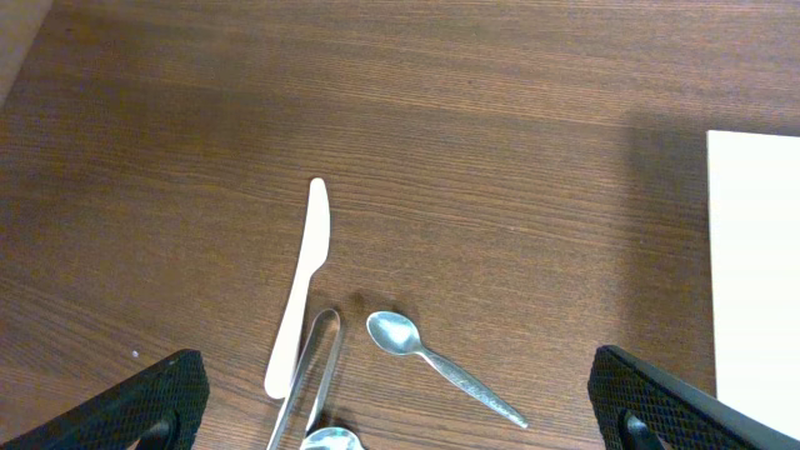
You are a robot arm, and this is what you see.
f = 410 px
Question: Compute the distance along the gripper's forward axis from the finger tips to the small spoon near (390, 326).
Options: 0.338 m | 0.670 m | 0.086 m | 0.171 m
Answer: 0.171 m

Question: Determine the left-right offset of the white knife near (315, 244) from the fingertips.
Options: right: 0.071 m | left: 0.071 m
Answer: left: 0.071 m

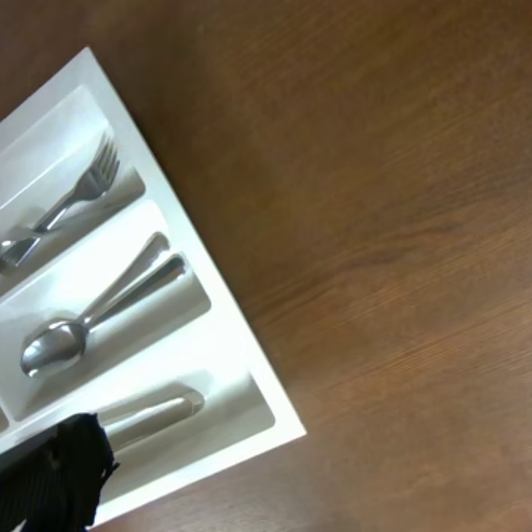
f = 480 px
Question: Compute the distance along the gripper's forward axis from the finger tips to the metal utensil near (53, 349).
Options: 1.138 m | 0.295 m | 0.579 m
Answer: 0.295 m

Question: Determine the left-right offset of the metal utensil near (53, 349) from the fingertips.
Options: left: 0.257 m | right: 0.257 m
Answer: left: 0.257 m

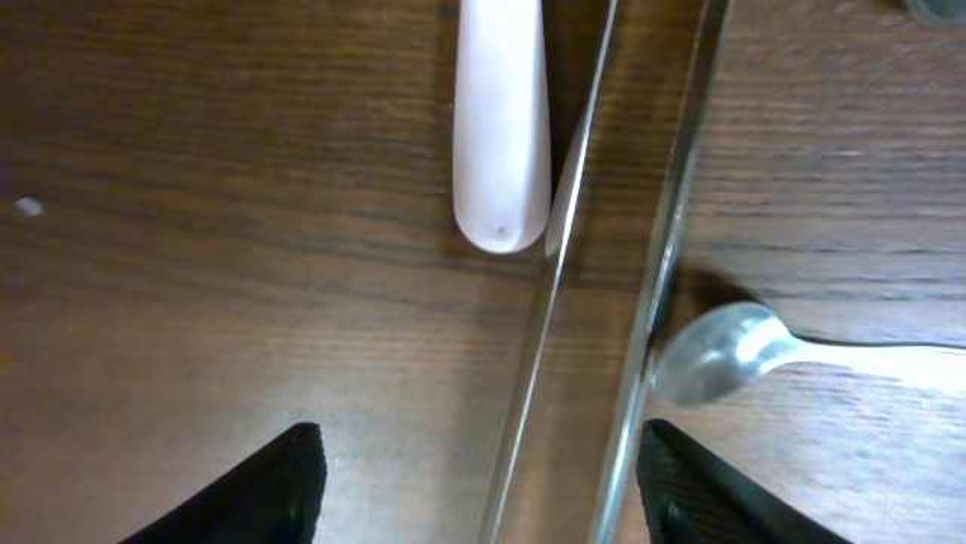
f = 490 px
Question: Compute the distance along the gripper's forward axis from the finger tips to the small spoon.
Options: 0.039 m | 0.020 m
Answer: 0.020 m

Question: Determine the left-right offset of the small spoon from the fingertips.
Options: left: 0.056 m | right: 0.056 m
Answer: right: 0.056 m

